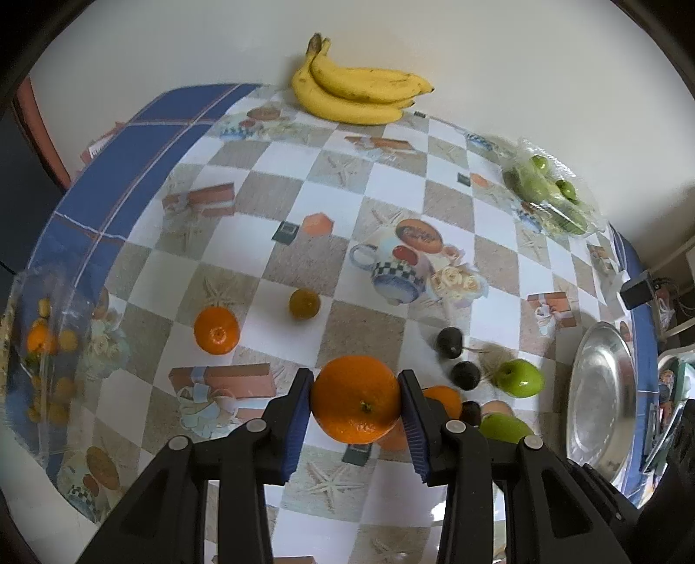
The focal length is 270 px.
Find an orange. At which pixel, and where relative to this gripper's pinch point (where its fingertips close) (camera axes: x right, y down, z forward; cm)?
[355,399], offset (0.1, 0.0, -3.6)

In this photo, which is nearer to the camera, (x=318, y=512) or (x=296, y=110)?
(x=318, y=512)

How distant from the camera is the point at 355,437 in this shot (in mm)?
96

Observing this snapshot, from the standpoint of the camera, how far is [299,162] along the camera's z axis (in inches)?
10.93

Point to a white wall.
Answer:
(478, 57)

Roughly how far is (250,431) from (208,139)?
38.0cm

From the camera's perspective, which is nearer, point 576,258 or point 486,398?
point 486,398

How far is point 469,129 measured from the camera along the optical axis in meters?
0.374

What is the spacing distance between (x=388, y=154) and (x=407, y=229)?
12.2cm

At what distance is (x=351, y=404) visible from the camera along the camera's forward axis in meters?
0.094

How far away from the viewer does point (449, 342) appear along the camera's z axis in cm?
21.3

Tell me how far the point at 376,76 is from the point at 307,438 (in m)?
0.454

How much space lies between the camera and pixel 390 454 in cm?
19.2

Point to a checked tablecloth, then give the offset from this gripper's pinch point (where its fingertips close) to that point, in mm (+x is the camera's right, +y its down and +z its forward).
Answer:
(304,182), offset (-52, -170, 138)

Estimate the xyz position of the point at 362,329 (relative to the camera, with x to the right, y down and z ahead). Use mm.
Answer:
(8, 20, 225)

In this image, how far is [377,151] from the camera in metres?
0.304

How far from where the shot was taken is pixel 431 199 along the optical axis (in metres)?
0.286

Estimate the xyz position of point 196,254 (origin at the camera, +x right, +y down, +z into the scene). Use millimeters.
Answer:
(-151, -50, 224)

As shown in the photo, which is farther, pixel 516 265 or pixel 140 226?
pixel 516 265

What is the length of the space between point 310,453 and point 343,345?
3.64 inches
